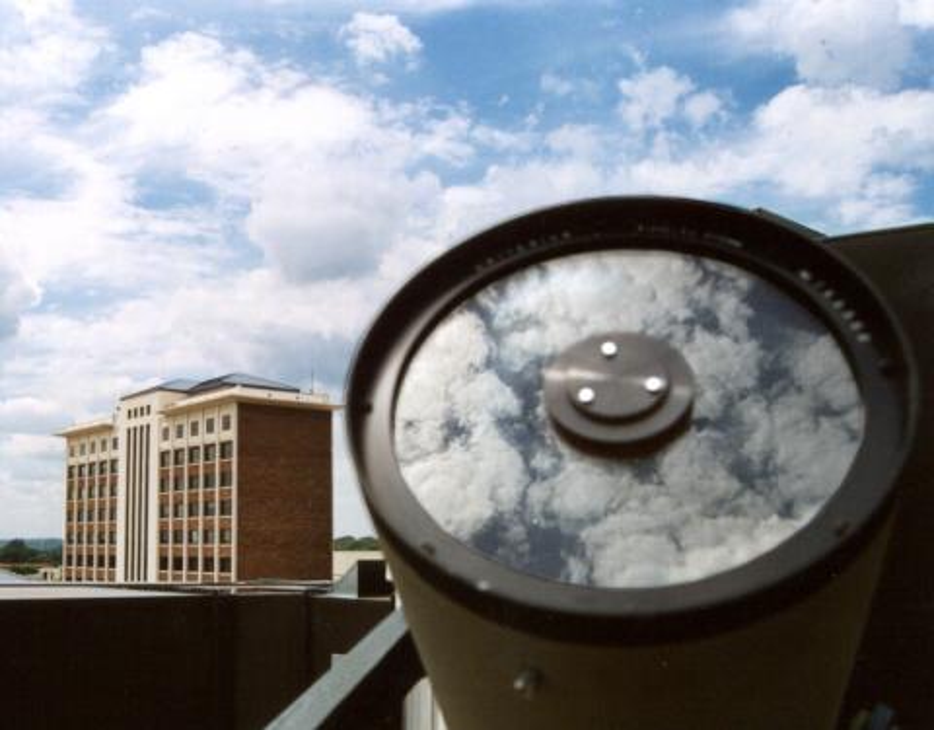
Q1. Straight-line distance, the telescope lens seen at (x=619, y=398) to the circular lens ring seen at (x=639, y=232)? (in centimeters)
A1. About 13.0 centimeters.

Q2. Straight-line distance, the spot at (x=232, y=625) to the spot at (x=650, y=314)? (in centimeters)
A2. About 42.5 centimeters.

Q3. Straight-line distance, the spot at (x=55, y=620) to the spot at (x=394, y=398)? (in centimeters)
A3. About 33.3 centimeters.

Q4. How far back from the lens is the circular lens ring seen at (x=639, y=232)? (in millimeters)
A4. Roughly 1314 millimeters from the viewpoint.

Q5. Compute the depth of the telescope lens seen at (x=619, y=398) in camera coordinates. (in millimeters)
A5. Roughly 1309 millimeters from the viewpoint.

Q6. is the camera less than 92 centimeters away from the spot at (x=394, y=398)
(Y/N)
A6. N

